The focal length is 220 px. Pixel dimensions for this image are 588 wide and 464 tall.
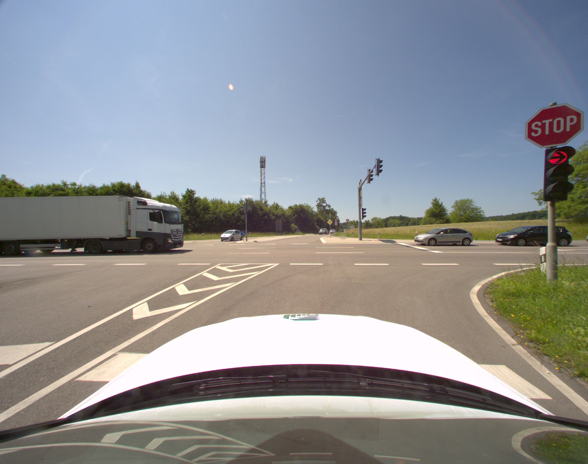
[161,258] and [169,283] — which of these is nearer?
[169,283]

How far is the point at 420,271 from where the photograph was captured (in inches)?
311

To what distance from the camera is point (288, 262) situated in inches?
406

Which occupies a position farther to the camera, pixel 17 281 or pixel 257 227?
pixel 257 227

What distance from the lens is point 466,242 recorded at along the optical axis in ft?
57.8

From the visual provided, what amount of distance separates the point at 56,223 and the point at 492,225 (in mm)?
52867

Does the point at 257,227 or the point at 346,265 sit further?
the point at 257,227

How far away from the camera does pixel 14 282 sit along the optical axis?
23.2ft

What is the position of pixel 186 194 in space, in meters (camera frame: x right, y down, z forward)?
(-25.53, -8.10, 50.48)

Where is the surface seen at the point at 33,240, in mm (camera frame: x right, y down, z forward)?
(-19587, 736, 16276)

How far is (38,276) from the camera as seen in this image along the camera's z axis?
25.8ft

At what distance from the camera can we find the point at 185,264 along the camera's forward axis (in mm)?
10286

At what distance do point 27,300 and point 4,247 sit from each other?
17167 mm

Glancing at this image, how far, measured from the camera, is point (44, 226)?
15.1 meters

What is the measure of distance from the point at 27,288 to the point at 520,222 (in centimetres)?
5369

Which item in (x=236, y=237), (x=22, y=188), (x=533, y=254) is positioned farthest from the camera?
(x=22, y=188)

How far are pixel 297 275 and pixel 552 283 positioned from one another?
6.22 metres

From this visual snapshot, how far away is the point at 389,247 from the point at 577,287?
12753 millimetres

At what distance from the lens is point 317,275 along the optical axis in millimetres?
7493

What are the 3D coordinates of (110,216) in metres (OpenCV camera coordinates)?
(-12.93, -0.99, 15.15)

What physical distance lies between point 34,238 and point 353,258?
835 inches

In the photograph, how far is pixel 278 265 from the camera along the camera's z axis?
959cm

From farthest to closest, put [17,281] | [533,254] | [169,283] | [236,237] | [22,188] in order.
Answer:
[22,188] > [236,237] > [533,254] > [17,281] > [169,283]
